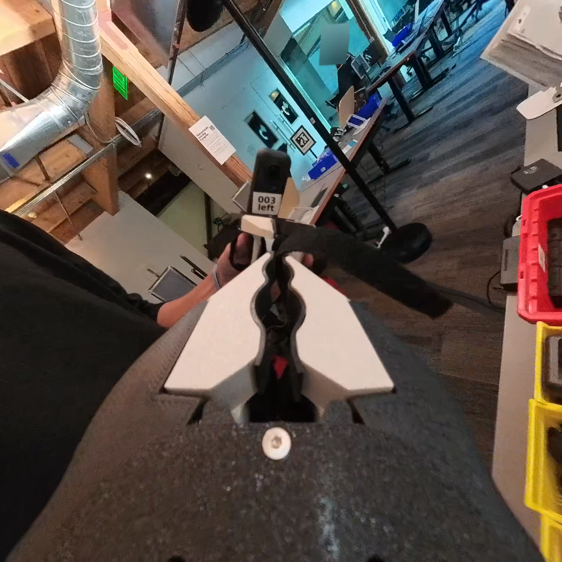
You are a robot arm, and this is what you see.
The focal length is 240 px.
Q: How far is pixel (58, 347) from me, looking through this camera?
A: 0.235 meters
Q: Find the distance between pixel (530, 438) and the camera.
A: 0.254 meters
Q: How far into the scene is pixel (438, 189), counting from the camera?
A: 2.068 meters
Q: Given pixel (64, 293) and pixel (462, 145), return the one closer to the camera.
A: pixel (64, 293)
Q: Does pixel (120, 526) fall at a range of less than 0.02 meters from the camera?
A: no
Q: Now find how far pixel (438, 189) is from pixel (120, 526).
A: 2.611 meters
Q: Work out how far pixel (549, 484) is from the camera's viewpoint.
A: 0.254 meters
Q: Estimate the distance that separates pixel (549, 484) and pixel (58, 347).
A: 0.533 meters
